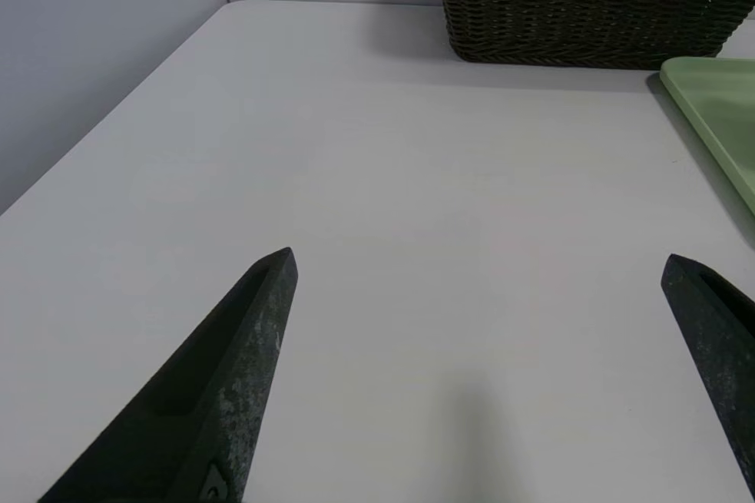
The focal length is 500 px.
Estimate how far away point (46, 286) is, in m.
0.23
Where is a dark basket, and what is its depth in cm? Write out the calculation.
Pixel: (585, 33)
Opposite edges: (448, 34), (730, 34)
Size in pixels = 730 - 448 = 282 px
True size ≈ 23.5 cm
Distance = focal length * true size / size in pixels = 500 * 23.5 / 282 = 41.7 cm
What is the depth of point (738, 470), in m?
0.18
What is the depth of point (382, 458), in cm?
17.8
